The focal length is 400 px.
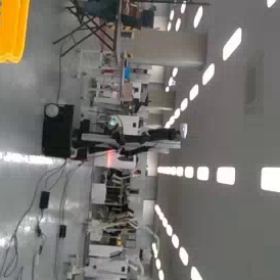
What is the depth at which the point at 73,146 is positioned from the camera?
464.4 cm

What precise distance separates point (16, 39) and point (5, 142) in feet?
9.605

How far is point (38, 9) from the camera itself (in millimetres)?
3796

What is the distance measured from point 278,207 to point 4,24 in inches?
179.36

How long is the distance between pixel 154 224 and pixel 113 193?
1.397m

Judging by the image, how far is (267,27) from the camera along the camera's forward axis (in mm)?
5286

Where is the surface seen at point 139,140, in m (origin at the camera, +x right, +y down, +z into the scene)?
(-0.007, 0.000, 4.556)

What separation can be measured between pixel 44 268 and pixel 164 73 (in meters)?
5.687

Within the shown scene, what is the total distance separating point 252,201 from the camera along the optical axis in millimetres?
5494

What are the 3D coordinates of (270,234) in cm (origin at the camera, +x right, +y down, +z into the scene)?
(152.2, 110.3, 479.5)

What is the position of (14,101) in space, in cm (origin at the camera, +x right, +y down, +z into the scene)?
(-105.6, -32.6, 337.7)

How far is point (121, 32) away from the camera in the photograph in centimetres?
506.6

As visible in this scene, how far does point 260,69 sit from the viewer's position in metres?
5.475

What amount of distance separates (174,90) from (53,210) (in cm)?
506.8

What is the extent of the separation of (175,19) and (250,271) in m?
6.616

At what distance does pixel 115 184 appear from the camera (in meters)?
9.315

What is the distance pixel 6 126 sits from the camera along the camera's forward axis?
3.225 metres

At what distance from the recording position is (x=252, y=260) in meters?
5.358
